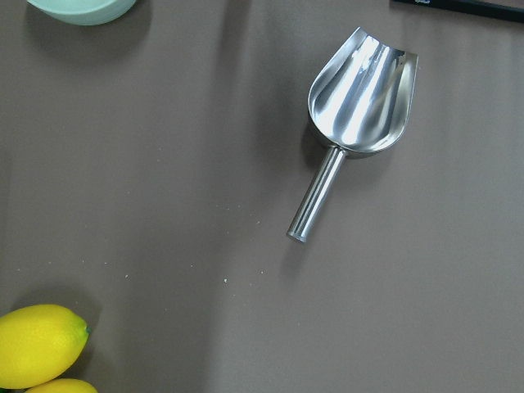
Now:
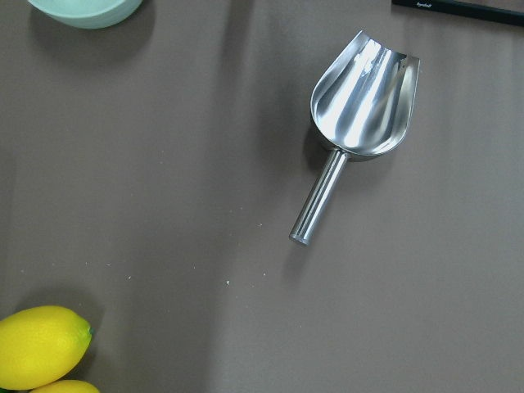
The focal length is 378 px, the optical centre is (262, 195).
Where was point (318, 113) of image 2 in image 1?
[316, 110]
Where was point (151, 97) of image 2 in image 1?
[147, 94]
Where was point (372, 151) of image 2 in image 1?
[371, 147]
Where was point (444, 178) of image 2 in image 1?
[442, 175]
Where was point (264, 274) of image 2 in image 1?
[261, 272]
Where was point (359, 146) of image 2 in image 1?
[357, 143]
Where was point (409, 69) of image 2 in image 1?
[407, 65]
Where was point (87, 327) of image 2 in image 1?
[83, 326]
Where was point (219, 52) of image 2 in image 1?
[216, 49]
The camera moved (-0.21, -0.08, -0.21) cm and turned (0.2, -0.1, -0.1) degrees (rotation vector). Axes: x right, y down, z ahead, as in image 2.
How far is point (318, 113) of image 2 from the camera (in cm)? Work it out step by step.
In image 1: (316, 110)
Lens distortion: small
Corrected for the turn = (316, 110) rotated by (-0.2, 0.1, 0.1) degrees = (317, 111)
Shift in y = 111 - 113 = -2 px, too small to triangulate
Estimated depth ≈ 36.1 cm
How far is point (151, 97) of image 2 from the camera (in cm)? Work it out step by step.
In image 1: (147, 94)
Lens distortion: small
Corrected for the turn = (147, 94) rotated by (-0.2, 0.1, 0.1) degrees = (148, 95)
Shift in x = 148 - 151 = -3 px, too small to triangulate
Estimated depth ≈ 39.9 cm
